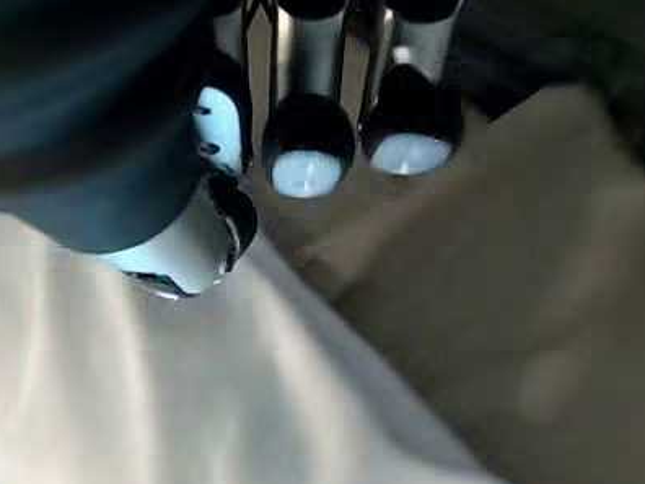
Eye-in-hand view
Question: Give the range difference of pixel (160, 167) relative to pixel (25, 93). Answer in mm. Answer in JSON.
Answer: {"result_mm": 21}

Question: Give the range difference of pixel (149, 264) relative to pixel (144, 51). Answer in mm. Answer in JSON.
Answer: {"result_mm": 36}

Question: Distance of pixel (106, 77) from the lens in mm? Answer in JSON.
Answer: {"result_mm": 55}

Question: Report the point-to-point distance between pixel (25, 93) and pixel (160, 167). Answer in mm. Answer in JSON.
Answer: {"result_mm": 23}

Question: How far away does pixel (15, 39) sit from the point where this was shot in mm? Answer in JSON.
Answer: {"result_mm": 47}

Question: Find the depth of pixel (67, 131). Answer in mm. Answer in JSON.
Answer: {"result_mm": 59}

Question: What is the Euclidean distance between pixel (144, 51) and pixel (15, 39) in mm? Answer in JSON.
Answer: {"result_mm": 14}

